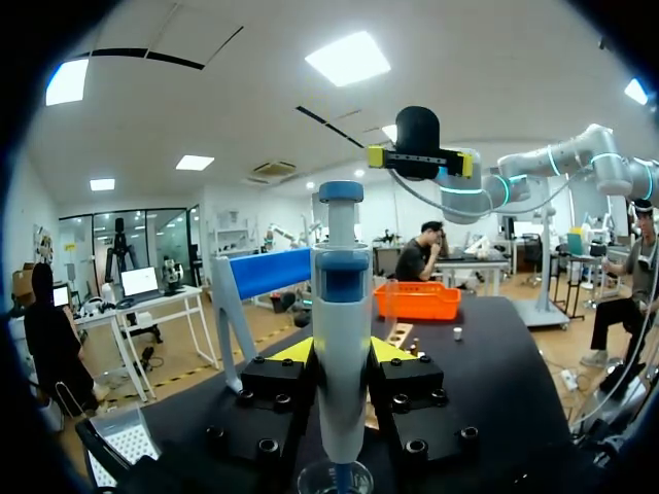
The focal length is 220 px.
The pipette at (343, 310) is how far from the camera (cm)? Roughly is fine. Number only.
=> 9
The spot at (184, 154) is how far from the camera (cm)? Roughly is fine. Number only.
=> 254
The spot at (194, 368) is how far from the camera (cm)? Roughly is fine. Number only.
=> 151
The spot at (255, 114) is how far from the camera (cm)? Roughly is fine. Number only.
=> 209
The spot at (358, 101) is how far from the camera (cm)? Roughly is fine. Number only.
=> 209
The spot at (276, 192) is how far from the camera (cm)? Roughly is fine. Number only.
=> 565
